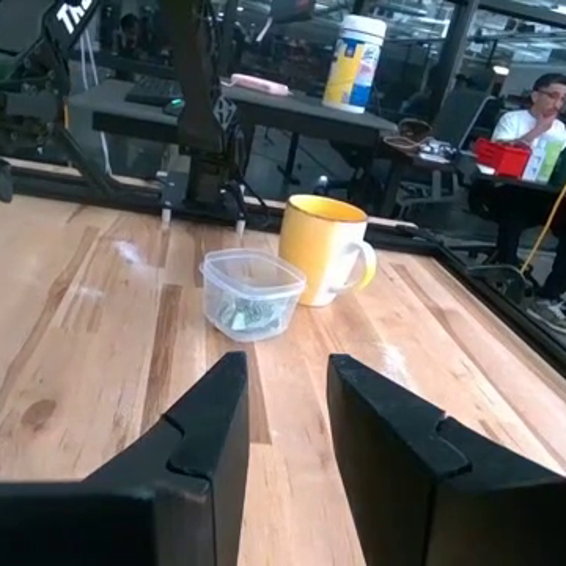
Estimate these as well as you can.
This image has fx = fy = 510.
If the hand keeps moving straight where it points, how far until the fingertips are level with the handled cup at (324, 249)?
It's 0.394 meters.
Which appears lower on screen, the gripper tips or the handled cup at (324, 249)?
In the camera image, the gripper tips appear lower than the handled cup at (324, 249).
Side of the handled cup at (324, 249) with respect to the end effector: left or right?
Right, I think.
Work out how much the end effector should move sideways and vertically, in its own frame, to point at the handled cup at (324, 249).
It's 0.069 meters to the right and 0.090 meters down in the gripper's frame.
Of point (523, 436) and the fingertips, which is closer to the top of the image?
The fingertips are closer to the top edge than point (523, 436).
